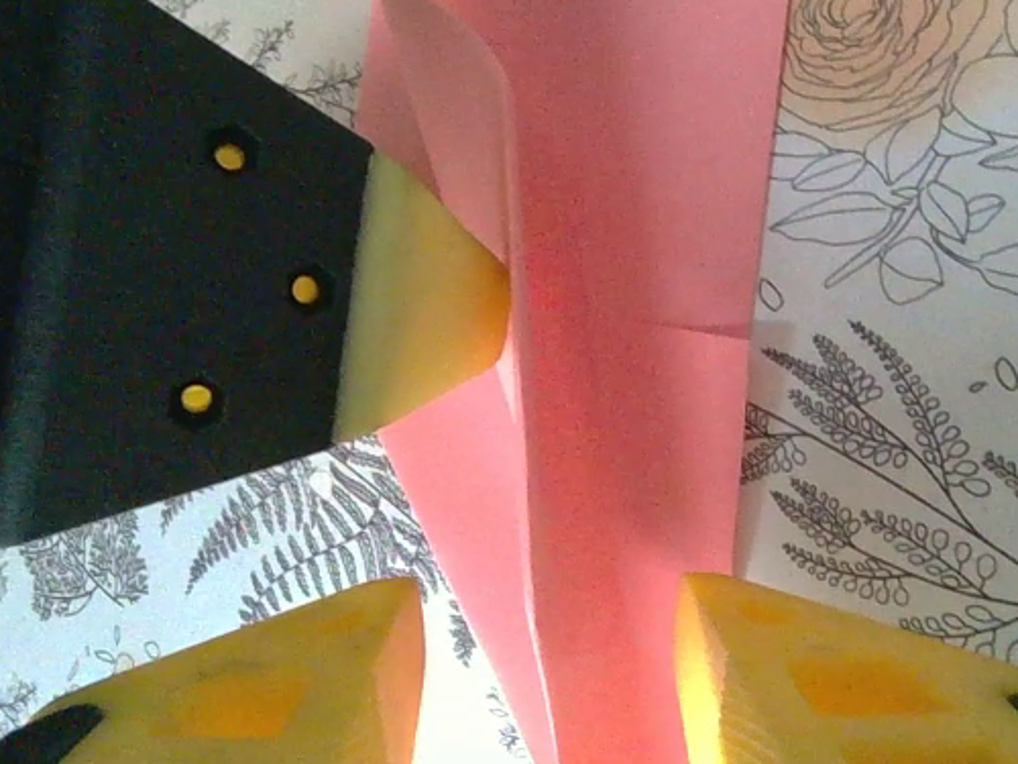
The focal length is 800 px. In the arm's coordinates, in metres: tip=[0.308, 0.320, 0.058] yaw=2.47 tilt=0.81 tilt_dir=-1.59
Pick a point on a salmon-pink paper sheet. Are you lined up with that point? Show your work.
Salmon-pink paper sheet: pixel (577, 31)
Spot straight below the gripper: (688, 566)
Error right in the picture ≈ -0.015 m
Error up in the picture ≈ 0.096 m
Picture right, in the arm's axes = (cos(yaw), sin(yaw)) = (cos(2.47), sin(2.47)) = (-0.783, 0.622)
Picture up, in the arm's axes = (-sin(yaw), cos(yaw)) = (-0.622, -0.783)
Move = error right * picture right + error up * picture up = -0.015 * (-0.783, 0.622) + 0.096 * (-0.622, -0.783) = (-0.048, -0.084) m
New position = tip + move = (0.308, 0.320) + (-0.048, -0.084) = (0.260, 0.236) m
Length of the move = sqrt((-0.048)^2 + (-0.084)^2) = 0.097 m
Lined up (within 0.02 m)? 0.097 >= 0.02, so no
